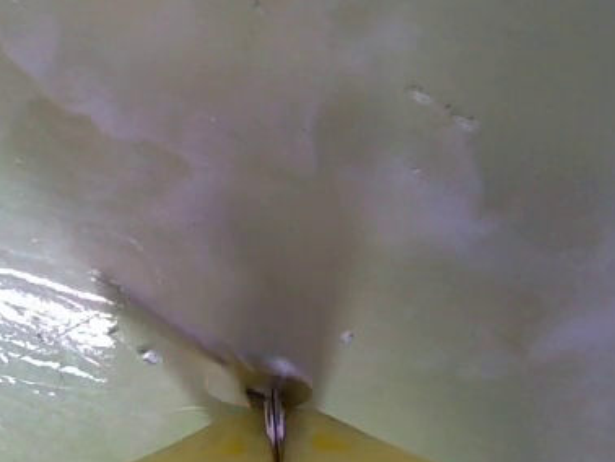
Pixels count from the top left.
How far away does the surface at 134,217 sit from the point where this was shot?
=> Approx. 8.9 centimetres.
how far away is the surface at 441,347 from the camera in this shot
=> Approx. 9.4 centimetres.
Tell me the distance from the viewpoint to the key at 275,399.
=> Approx. 9.2 centimetres.
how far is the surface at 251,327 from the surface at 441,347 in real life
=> Approx. 2.8 centimetres.
